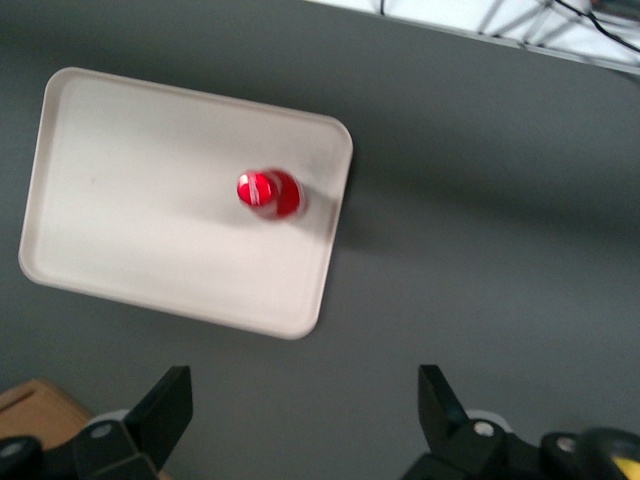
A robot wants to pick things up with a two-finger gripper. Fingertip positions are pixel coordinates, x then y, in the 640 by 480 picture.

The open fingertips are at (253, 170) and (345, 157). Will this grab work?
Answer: No

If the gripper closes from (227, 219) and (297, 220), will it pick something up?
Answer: No

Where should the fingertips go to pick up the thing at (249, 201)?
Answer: [[255, 227], [283, 160]]

